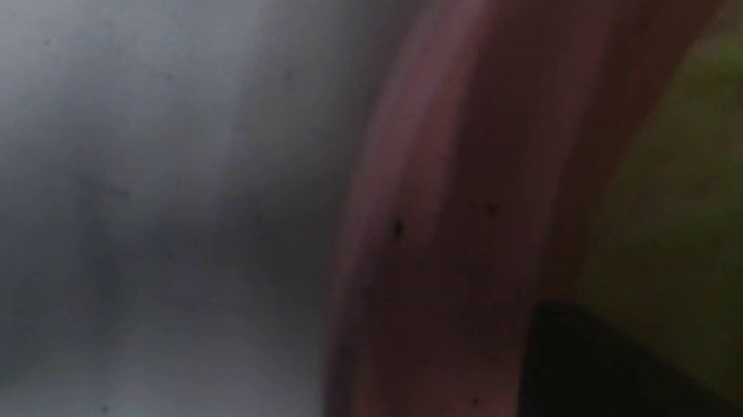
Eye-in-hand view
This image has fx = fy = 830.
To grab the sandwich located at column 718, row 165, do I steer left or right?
right
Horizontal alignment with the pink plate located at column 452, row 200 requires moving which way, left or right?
right
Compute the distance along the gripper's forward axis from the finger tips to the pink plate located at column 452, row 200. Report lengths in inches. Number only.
0.3
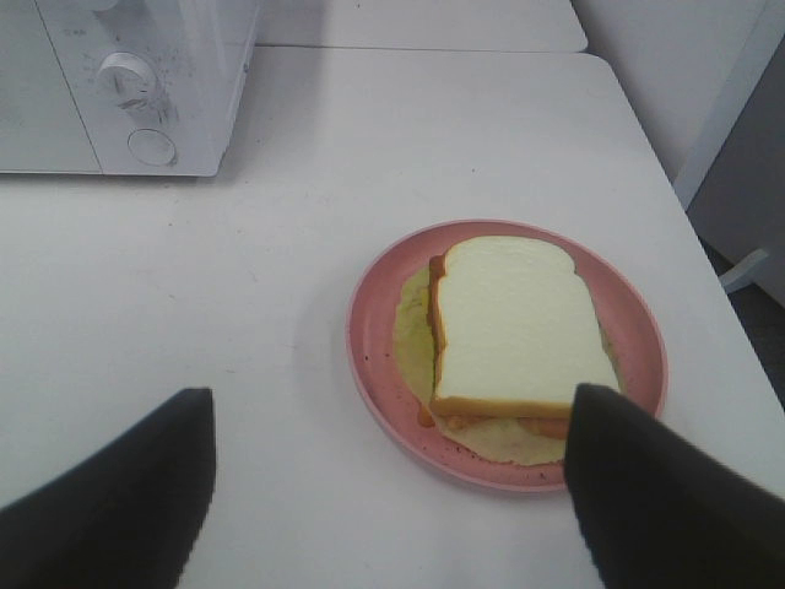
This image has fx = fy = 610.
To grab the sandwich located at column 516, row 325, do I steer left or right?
right
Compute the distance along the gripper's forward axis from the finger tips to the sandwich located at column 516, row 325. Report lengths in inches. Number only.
9.4
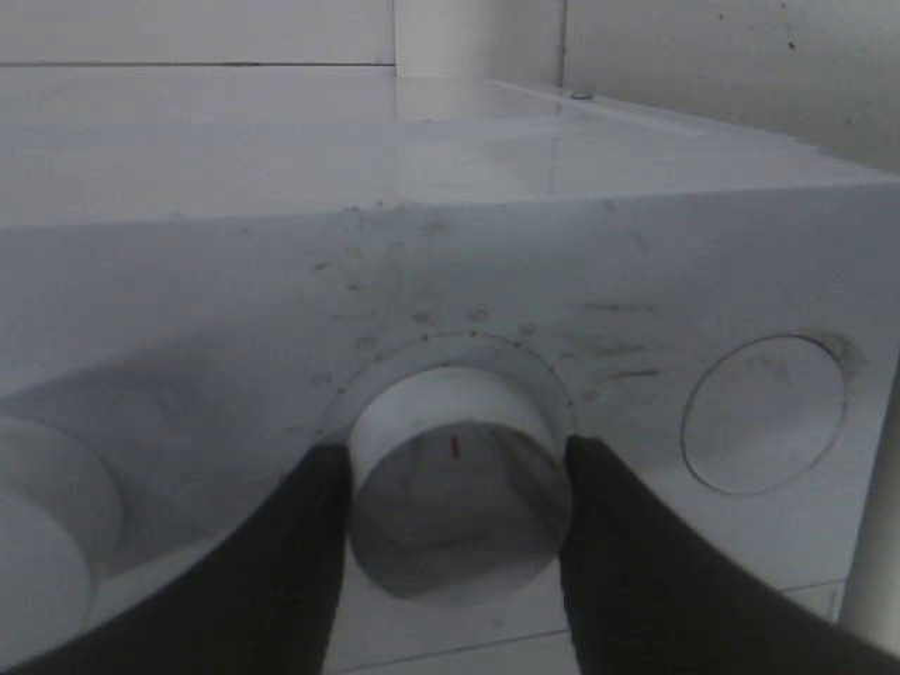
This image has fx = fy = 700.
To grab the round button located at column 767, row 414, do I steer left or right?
right
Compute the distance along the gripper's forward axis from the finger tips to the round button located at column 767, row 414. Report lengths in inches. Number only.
0.8
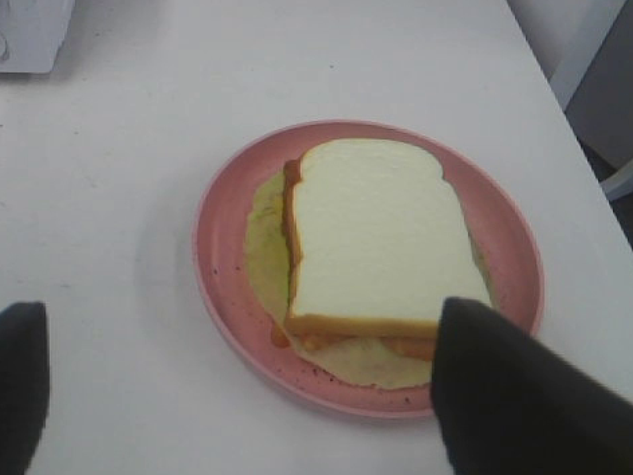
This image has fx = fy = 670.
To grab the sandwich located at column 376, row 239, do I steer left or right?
right
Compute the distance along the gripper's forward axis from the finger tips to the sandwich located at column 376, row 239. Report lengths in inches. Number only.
9.3
